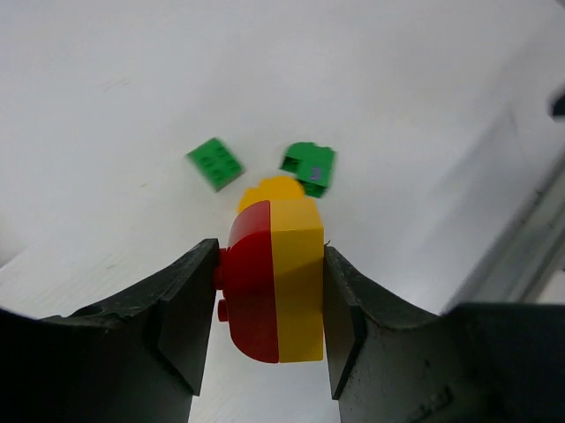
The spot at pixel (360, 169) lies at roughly 36 cm from the camera.
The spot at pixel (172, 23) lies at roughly 38 cm from the camera.
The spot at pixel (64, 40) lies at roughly 35 cm from the camera.
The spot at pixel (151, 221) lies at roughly 31 cm from the camera.
